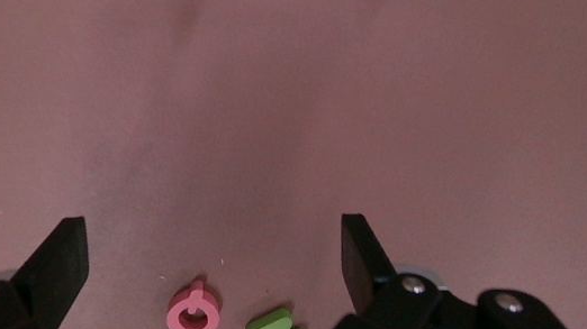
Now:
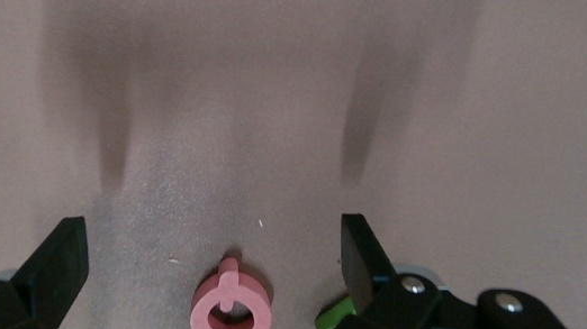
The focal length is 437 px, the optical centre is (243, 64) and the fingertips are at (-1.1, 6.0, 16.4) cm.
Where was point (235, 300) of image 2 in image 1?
[198, 307]
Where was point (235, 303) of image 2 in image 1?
[198, 309]
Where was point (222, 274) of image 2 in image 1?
[192, 290]
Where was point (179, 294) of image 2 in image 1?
[161, 299]
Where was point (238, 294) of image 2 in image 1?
[201, 304]
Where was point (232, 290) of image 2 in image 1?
[197, 301]
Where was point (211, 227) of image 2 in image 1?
[190, 260]
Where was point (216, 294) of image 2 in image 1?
[186, 303]
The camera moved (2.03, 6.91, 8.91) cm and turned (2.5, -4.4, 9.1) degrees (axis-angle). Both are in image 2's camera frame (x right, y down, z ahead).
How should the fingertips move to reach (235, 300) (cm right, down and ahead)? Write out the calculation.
Same point in image 1: (198, 307)
Lens distortion: small
Corrected for the turn = (198, 307) rotated by (-2.5, 4.4, -9.1) degrees = (272, 334)
Parallax in x = 272 − 235 = 37 px
Pixels from centre = 272 − 243 = 29 px
Depth = (focal length × move right − pixels from centre × move ahead) / parallax = (437 × 2.03 − 29 × 8.91) / 37 = (887.11 − 258.39) / 37 = 628.72 / 37 = 17.0 cm
Right of the camera = (x − centre x) × depth / focal length = (235 − 243) × 17.0 / 437 = -0.3 cm
Down from the camera = (y − centre y) × depth / focal length = (300 − 64) × 17.0 / 437 = 9.2 cm
Offset = (right, down, depth) − fingertips = (-0.3, 9.2, 17.0) − (-1.1, 6.0, 16.4) = (0.8, 3.2, 0.6) cm
If I closed now, would that point be between the fingertips? no
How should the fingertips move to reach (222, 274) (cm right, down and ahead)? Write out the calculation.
Same point in image 1: (192, 290)
Lens distortion: small
Corrected for the turn = (192, 290) rotated by (-2.5, 4.4, -9.1) degrees = (263, 317)
Parallax in y = 317 − 274 = 43 px
Pixels from centre = 317 − 64 = 253 px
Depth = (focal length × move down − pixels from centre × move ahead) / parallax = (437 × 6.91 − 253 × 8.91) / 43 = (3019.67 − 2254.23) / 43 = 765.44 / 43 = 17.8 cm
Right of the camera = (x − centre x) × depth / focal length = (222 − 243) × 17.8 / 437 = -0.9 cm
Down from the camera = (y − centre y) × depth / focal length = (274 − 64) × 17.8 / 437 = 8.6 cm
Offset = (right, down, depth) − fingertips = (-0.9, 8.6, 17.8) − (-1.1, 6.0, 16.4) = (0.2, 2.6, 1.4) cm
If I closed now, would that point be between the fingertips? no
